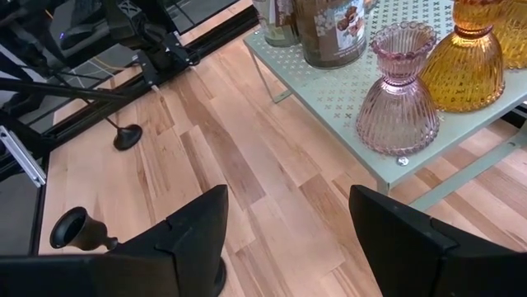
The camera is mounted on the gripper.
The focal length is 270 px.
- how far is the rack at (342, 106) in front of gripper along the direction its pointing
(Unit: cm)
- That'd be 17.7 centimeters.
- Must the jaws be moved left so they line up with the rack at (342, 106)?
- No
